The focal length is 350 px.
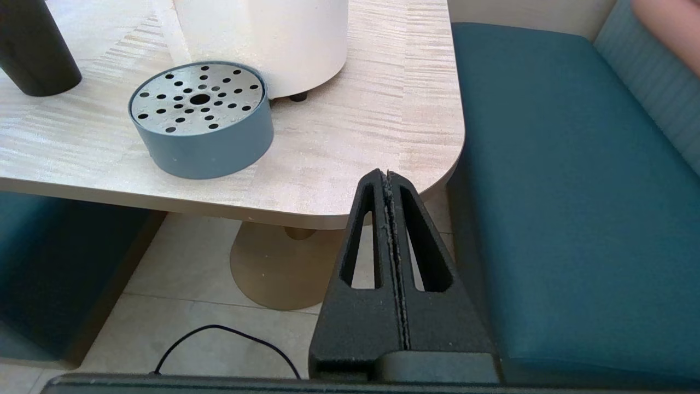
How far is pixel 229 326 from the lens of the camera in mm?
986

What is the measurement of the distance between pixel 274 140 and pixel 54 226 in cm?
67.3

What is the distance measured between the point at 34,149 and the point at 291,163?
252 mm

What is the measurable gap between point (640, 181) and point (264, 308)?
1.00 m

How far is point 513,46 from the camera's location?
1169 millimetres

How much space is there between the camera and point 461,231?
85.1 cm

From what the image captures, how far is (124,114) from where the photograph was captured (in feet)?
1.25

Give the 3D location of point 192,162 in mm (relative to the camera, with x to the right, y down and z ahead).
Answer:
(-137, -30, 304)

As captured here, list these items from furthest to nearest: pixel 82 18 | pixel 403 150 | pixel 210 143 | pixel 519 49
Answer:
1. pixel 519 49
2. pixel 82 18
3. pixel 403 150
4. pixel 210 143

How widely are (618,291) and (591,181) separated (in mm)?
269

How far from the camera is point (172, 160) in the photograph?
0.996ft

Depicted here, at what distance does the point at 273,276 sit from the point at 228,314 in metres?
0.16

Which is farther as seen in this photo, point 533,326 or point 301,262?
point 301,262

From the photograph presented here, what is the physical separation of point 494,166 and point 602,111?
0.42m

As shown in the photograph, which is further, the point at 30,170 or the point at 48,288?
the point at 48,288

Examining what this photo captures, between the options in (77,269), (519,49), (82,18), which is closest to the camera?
(82,18)

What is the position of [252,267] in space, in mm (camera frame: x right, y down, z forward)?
(-304, 216, 1092)

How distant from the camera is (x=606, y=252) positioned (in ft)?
2.13

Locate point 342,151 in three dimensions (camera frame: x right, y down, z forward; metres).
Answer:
(-0.008, -0.046, 0.354)

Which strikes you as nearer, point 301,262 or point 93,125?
point 93,125

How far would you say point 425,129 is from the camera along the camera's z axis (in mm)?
382

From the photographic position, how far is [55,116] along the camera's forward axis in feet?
1.23

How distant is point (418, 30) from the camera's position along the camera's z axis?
1.781ft
